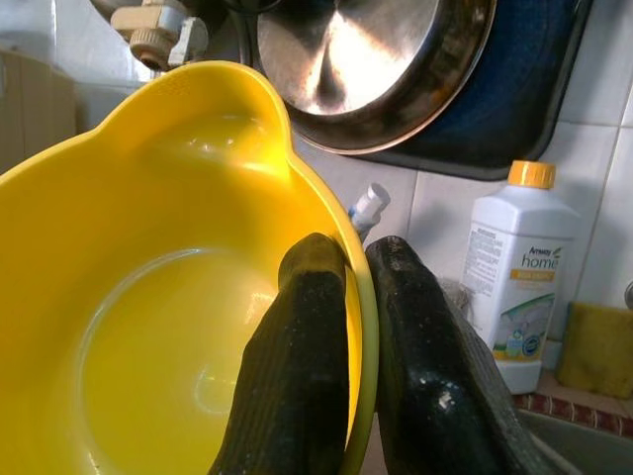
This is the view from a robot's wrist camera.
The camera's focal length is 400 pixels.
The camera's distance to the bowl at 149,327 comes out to 14.3 cm.
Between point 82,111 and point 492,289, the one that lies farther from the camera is point 82,111.
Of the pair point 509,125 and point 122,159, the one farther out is point 509,125.
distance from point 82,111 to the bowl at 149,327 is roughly 58.0 cm
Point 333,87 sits 40.3 cm from the camera.
